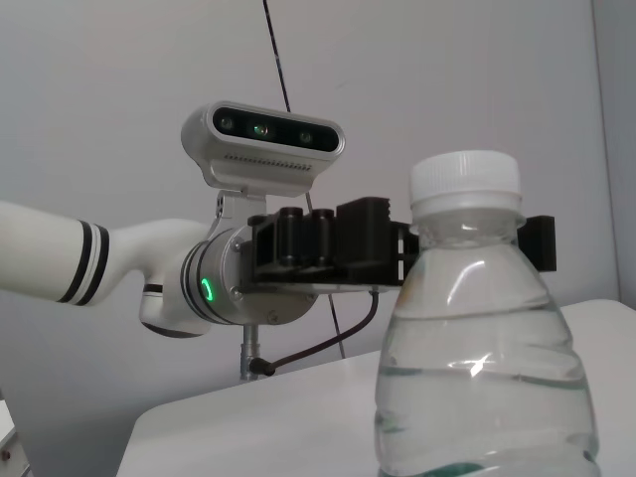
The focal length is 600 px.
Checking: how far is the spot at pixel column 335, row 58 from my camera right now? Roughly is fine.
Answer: 0.68 m
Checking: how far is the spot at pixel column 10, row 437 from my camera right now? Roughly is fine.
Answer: 0.81 m
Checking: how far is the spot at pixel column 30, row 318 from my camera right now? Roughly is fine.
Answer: 0.70 m
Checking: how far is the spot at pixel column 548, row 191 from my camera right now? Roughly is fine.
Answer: 0.75 m
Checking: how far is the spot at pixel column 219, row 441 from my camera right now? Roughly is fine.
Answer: 0.62 m
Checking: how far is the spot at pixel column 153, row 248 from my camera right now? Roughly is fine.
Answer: 0.38 m
